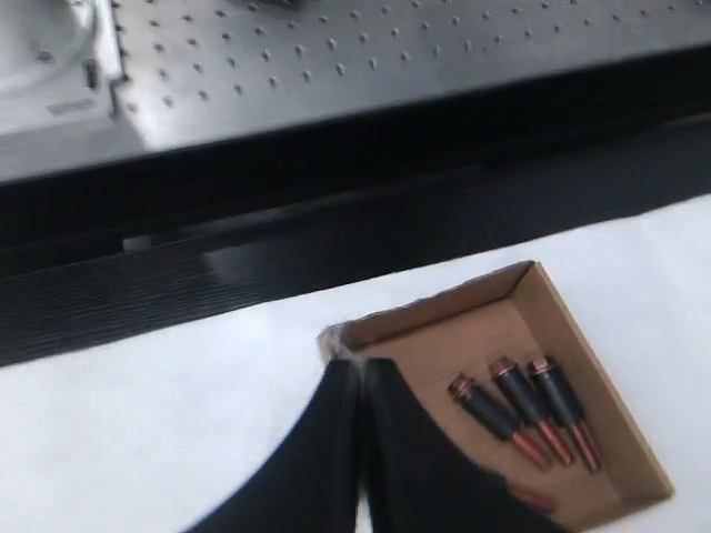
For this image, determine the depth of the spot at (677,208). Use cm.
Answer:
That's 40.2 cm.
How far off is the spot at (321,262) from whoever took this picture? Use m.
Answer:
That's 0.380 m.
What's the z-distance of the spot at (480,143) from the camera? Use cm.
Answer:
It's 42.0 cm away.
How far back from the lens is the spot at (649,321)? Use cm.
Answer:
I'd estimate 36.8 cm.
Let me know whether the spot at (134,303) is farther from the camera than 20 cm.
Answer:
Yep
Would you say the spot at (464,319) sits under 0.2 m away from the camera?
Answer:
Nope
